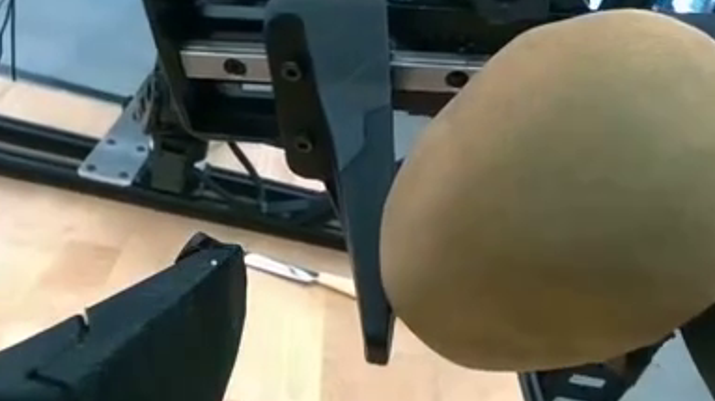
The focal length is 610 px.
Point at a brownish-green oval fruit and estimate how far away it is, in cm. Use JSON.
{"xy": [574, 222], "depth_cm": 7.3}
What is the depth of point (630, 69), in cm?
7.1
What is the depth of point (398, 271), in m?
0.089
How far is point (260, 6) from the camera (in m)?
0.149
